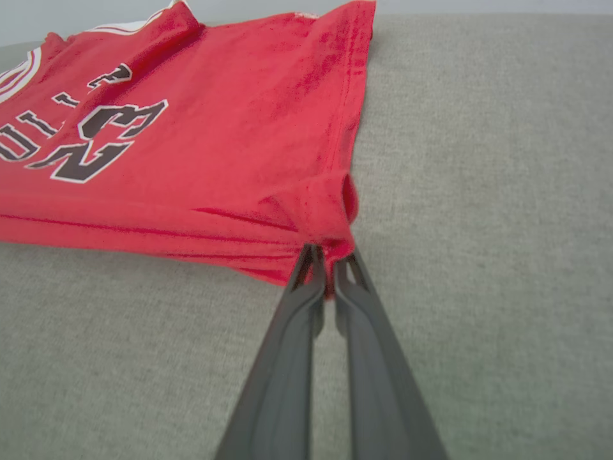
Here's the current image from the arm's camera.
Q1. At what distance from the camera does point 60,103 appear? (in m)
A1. Point 60,103 sits about 0.28 meters away.

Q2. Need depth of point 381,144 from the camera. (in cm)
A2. About 19 centimeters.

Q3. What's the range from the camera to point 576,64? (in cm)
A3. Looks like 21 centimeters.

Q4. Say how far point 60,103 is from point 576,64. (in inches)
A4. Best guess: 17 inches.

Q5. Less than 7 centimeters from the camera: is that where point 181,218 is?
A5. No

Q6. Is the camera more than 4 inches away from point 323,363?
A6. Yes

